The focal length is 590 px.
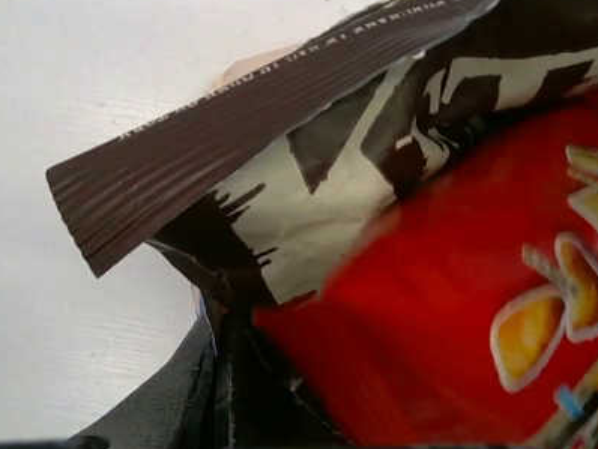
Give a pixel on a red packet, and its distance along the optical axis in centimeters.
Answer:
[474, 295], 11.6 centimeters

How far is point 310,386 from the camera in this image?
0.392 feet

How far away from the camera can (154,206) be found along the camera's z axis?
0.300 ft

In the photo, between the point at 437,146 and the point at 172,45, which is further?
the point at 172,45

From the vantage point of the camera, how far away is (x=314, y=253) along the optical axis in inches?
4.63

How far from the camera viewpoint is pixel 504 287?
0.118m

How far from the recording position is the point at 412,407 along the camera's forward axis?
4.53 inches

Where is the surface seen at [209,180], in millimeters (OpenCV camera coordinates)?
(-14, -7, 93)

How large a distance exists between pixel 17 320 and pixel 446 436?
11.90 inches

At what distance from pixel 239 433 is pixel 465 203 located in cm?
7.3

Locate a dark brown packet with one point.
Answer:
(398, 84)

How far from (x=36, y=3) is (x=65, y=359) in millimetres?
220

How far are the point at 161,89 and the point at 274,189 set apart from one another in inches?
10.78

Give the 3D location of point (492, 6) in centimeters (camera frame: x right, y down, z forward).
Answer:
(3.4, -3.9, 10.6)

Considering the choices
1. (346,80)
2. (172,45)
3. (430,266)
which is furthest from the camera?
(172,45)

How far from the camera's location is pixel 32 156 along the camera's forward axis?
34.6cm

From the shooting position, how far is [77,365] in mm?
344

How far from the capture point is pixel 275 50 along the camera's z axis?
1.194ft

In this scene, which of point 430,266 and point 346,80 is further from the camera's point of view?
point 430,266
